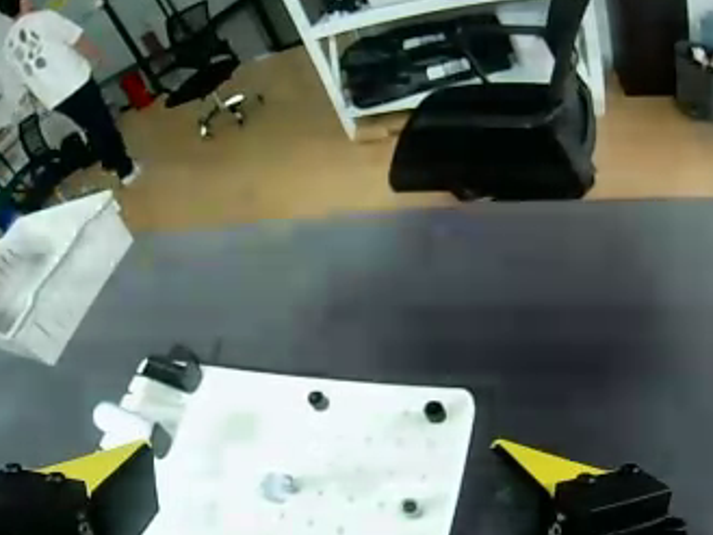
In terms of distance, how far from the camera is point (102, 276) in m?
0.538

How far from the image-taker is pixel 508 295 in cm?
31.7

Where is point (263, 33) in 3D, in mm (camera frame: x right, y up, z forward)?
(-800, 2087, 3641)

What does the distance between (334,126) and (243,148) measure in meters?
0.579

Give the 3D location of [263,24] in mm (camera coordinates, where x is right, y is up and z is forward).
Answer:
(-788, 2135, 3563)

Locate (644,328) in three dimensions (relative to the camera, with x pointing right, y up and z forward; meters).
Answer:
(0.190, -0.037, 0.257)

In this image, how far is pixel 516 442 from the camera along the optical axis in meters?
0.241

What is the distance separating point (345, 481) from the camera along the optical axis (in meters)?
0.255

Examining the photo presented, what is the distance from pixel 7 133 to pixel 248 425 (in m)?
4.534

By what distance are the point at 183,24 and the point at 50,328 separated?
116.21 inches

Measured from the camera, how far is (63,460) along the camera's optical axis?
34.9 cm

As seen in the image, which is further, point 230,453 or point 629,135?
point 629,135

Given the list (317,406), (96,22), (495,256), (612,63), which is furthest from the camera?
(96,22)

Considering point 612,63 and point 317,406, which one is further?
point 612,63

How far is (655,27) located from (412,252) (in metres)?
1.937

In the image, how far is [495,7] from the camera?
1.710 metres

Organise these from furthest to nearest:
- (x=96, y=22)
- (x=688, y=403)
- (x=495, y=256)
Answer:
(x=96, y=22)
(x=495, y=256)
(x=688, y=403)

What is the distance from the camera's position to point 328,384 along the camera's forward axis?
31.0 cm

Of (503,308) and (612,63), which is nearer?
(503,308)

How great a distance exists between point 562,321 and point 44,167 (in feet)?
11.365

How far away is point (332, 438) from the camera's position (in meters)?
0.279

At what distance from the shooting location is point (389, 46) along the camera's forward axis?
188.9 centimetres

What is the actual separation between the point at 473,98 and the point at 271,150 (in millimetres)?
1391
